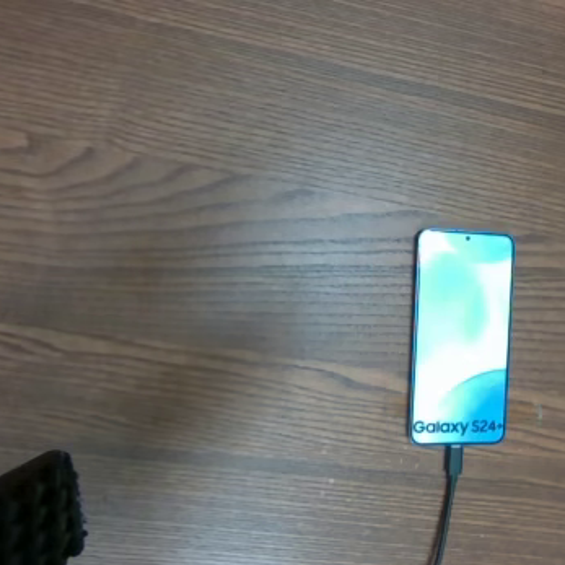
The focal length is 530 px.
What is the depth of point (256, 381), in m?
0.37
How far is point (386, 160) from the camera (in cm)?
38.2
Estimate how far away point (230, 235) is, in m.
0.36
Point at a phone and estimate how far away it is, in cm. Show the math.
Position in the image: (466, 259)
Opposite edges: (457, 443), (466, 232)
Apparent span = √((466 - 457)² + (443 - 232)²) = 211 px
Real span ≈ 15.5 cm
Depth = focal length × real span / apparent span = 530 × 15.5 / 211 = 38.9 cm
